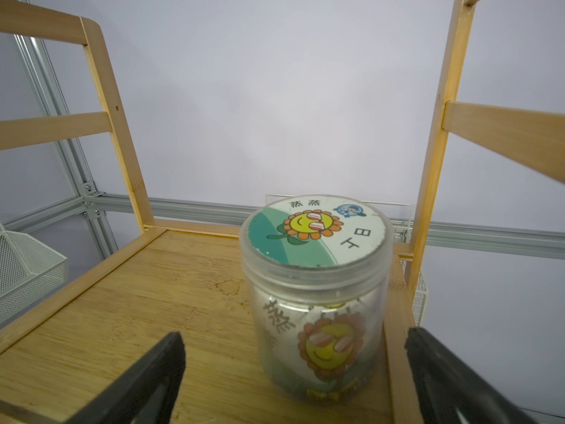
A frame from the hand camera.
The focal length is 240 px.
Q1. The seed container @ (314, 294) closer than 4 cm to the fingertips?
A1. yes

